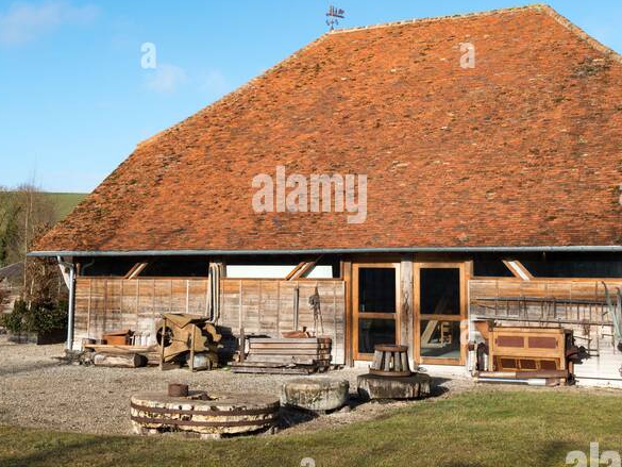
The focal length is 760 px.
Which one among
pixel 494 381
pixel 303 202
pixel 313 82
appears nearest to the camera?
pixel 494 381

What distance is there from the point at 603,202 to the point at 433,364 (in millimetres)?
5278

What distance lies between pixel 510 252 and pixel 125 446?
9.57m

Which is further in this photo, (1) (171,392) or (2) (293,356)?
(2) (293,356)

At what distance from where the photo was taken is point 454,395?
1506 centimetres

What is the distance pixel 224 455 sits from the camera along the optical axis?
1006 cm

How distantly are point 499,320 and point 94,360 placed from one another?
35.2ft

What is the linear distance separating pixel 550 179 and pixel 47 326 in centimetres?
1778

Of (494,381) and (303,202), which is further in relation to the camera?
(303,202)

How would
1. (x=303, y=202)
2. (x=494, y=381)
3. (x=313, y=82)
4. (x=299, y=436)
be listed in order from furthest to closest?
(x=313, y=82), (x=303, y=202), (x=494, y=381), (x=299, y=436)

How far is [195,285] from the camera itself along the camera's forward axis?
794 inches

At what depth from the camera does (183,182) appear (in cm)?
2217

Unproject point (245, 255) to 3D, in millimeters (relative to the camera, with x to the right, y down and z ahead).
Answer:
(-1702, 575, 19600)

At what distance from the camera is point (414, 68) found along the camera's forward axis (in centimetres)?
2325

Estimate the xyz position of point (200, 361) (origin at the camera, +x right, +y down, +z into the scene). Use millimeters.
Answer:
(-2767, 3190, 18967)

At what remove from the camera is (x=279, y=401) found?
43.5 feet

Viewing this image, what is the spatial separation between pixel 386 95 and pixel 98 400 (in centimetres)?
1236

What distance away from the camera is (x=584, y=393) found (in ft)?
50.1

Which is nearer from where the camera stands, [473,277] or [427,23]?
[473,277]

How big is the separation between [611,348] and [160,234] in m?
11.5

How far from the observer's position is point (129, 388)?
16493 millimetres

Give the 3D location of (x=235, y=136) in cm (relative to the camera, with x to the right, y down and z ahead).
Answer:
(-231, -296, 2332)

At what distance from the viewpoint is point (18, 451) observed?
10139 mm
